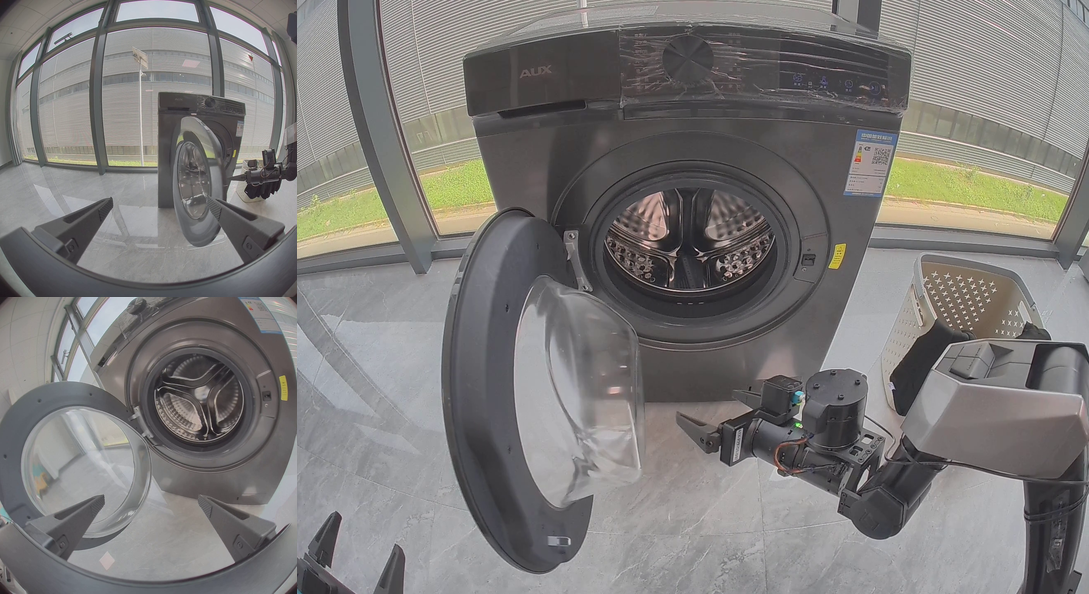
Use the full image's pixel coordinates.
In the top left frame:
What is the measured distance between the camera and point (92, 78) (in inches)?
36.40

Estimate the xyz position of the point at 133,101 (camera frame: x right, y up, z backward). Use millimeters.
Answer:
(-186, 561, -1125)

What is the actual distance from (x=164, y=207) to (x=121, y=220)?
336mm

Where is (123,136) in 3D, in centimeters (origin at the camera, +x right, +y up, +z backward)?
(-31.0, 15.2, -125.9)

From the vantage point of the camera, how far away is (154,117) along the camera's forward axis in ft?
3.799

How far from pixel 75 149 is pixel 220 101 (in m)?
1.819

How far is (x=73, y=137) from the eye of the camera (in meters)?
1.322

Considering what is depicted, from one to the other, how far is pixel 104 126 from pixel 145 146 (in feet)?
1.932

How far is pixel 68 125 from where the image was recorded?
4.182ft

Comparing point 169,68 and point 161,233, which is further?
point 169,68

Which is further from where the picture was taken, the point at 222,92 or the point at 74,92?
the point at 74,92

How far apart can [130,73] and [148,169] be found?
1.221 m

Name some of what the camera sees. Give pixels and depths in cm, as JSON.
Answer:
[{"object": "machine", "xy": [201, 116], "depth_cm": 49.8}]

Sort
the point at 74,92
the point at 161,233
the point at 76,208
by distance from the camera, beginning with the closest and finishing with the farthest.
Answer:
1. the point at 161,233
2. the point at 76,208
3. the point at 74,92

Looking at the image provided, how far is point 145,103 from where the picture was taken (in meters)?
1.121

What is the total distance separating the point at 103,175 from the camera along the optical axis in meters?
1.265

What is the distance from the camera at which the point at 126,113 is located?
46.21 inches

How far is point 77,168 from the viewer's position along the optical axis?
4.573 ft
